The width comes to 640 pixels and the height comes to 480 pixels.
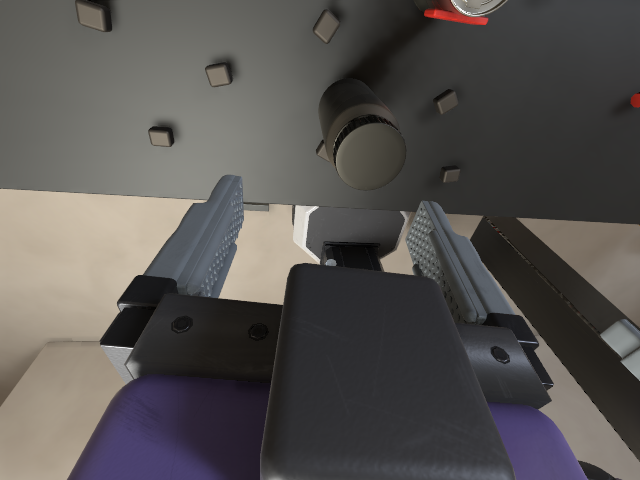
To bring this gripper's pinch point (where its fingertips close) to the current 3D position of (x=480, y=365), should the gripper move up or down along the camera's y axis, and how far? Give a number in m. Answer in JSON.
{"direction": "down", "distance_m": 0.047}

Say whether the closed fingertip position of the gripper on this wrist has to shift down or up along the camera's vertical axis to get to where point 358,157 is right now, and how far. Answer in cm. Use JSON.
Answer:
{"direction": "up", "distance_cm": 5.7}

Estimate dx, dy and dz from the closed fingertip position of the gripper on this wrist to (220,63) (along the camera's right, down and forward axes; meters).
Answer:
(-0.120, -0.186, 0.167)

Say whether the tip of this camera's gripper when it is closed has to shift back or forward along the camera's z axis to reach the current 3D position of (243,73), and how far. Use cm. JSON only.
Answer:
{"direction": "forward", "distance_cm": 18.5}

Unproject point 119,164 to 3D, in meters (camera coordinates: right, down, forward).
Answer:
(-0.282, -0.106, 0.397)

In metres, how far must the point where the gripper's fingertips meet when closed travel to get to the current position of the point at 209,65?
0.282

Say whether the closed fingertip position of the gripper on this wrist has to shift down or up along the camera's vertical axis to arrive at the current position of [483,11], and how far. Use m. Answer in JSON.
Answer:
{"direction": "up", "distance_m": 0.191}

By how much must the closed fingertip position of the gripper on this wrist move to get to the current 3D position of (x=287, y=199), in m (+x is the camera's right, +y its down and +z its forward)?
(-0.058, -0.049, 0.299)

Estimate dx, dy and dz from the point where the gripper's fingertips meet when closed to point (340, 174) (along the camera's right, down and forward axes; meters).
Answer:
(0.014, -0.044, 0.104)

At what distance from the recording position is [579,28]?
13.61 inches

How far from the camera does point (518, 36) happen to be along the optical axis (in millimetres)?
345

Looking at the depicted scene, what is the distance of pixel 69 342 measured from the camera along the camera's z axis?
5.967ft

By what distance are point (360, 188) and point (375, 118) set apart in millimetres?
63

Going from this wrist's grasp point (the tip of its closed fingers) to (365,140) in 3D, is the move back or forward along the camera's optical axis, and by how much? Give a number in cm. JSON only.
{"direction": "forward", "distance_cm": 8.5}

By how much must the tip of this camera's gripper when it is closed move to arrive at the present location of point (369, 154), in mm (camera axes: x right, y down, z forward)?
(39, -59, 94)

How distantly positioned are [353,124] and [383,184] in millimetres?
63

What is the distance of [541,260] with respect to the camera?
805mm

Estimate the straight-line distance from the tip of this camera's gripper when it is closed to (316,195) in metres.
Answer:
0.305

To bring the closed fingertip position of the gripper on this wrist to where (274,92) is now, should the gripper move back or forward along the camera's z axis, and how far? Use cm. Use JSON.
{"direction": "forward", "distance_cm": 20.1}

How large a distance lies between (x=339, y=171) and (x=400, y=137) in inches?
2.35
